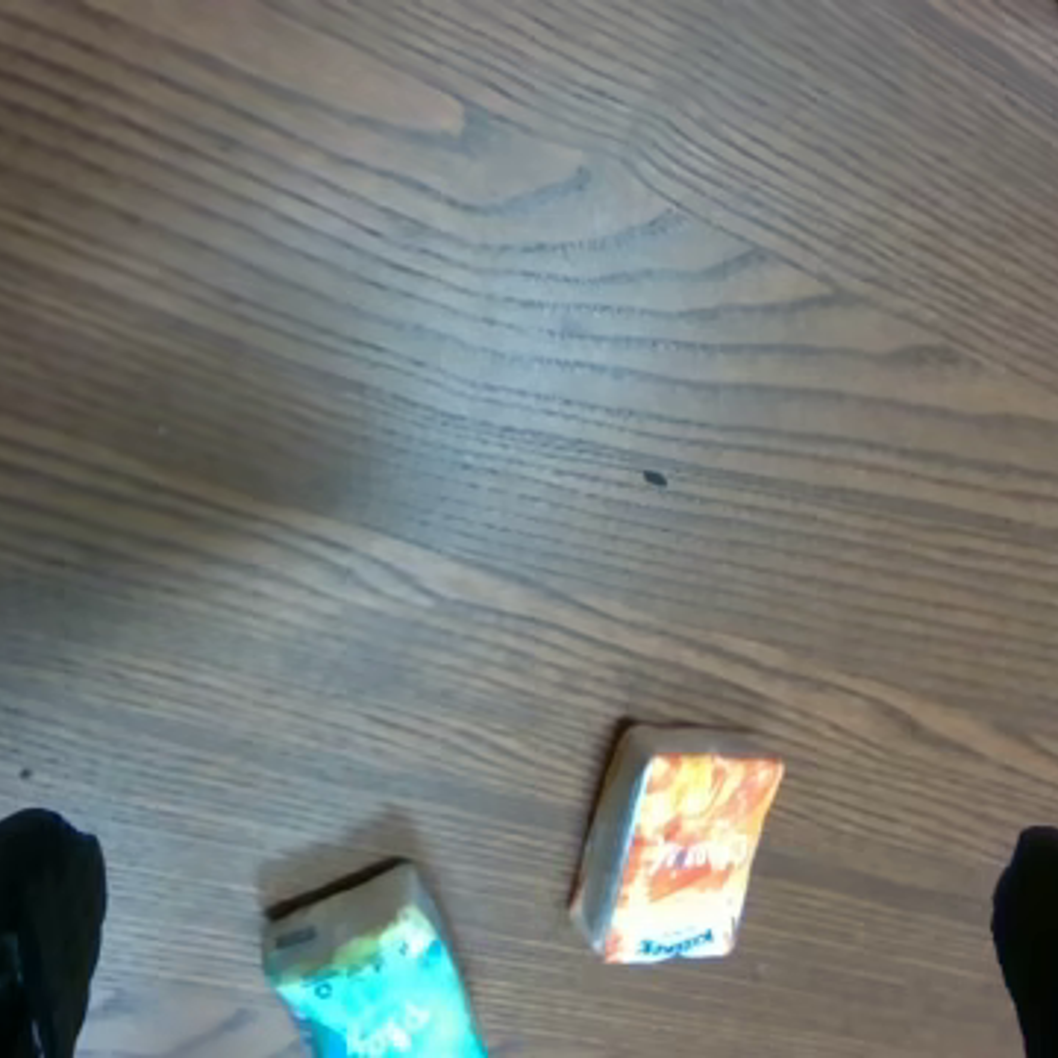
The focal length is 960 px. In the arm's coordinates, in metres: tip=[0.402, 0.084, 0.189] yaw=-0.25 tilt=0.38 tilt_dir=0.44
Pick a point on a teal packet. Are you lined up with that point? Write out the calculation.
Teal packet: at (354, 953)
Where the gripper would land: (338, 508)
Offset right in the image ≈ -0.002 m
Offset up in the image ≈ -0.129 m
Image right, in the arm's axes = (cos(yaw), sin(yaw)) = (cos(-0.25), sin(-0.25)) = (0.969, -0.247)
Image up, in the arm's axes = (-sin(yaw), cos(yaw)) = (0.247, 0.969)
Move = offset right * image right + offset up * image up = -0.002 * (0.969, -0.247) + (-0.129) * (0.247, 0.969) = (-0.034, -0.125) m
Goal = tip + move = (0.402, 0.084) + (-0.034, -0.125) = (0.368, -0.041) m
Length of the move = sqrt((-0.034)^2 + (-0.125)^2) = 0.130 m
Lined up (within 0.02 m)? 0.130 >= 0.02, so no
